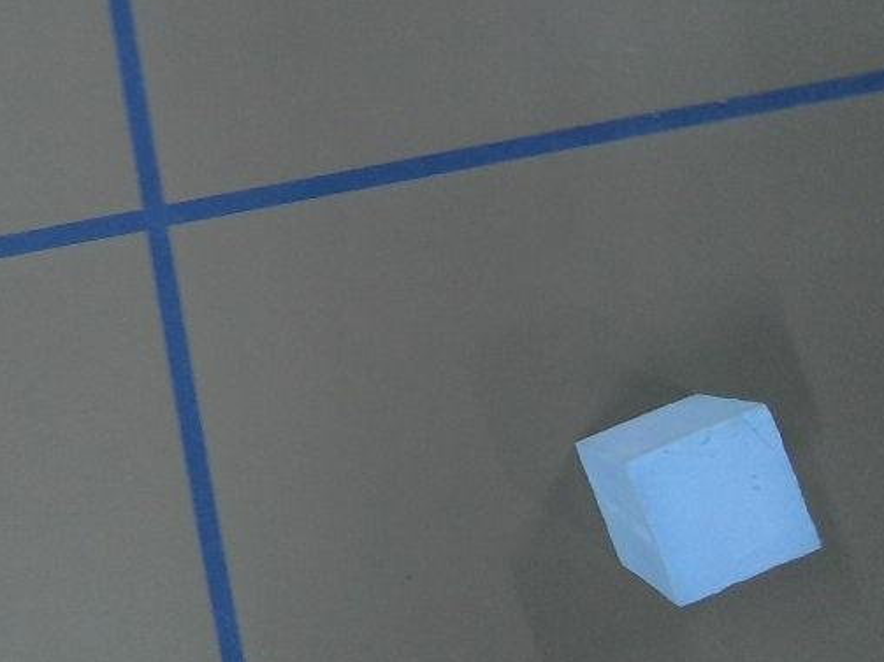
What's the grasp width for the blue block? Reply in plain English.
81 millimeters
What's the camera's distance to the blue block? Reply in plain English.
About 309 millimeters from the camera.
